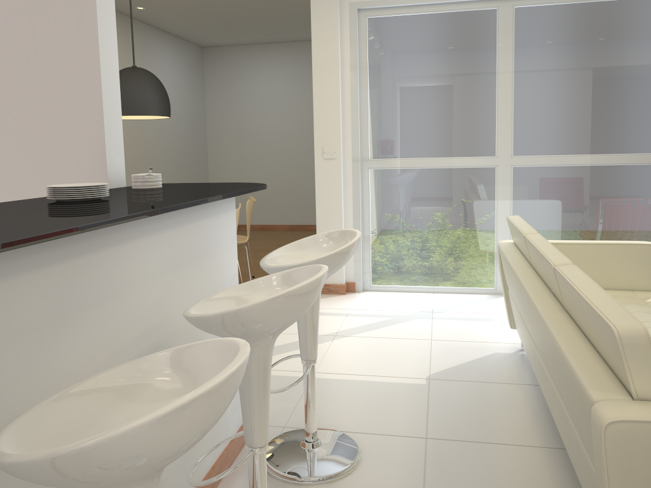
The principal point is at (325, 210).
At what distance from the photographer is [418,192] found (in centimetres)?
527

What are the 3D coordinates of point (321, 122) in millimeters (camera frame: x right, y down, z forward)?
(-38, -816, 5226)

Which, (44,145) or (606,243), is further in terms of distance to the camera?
(606,243)

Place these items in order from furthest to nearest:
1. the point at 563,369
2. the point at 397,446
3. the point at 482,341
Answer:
the point at 482,341
the point at 397,446
the point at 563,369

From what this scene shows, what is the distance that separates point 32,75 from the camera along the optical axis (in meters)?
2.68

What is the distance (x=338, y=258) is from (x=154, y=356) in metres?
1.14

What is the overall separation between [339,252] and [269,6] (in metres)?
5.62

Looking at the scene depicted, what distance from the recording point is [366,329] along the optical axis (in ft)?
14.1

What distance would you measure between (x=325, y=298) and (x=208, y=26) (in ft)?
15.9

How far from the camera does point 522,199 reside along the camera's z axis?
16.7 feet

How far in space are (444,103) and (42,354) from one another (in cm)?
440

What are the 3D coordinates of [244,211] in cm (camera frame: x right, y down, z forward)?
(-143, 2, 991)

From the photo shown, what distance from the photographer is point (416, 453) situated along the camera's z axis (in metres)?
2.54

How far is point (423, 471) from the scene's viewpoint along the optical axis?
2392 millimetres

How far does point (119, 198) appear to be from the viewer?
2060mm

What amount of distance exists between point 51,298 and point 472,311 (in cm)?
391

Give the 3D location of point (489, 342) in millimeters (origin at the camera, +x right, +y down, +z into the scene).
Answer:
(1147, 926, 3944)

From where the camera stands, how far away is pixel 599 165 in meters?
4.93

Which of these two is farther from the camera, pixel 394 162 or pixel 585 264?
pixel 394 162

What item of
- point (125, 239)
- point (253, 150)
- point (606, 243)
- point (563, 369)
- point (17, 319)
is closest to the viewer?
point (17, 319)

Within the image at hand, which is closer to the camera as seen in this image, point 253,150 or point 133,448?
point 133,448

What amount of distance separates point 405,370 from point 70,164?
88.4 inches

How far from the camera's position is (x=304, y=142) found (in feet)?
31.4
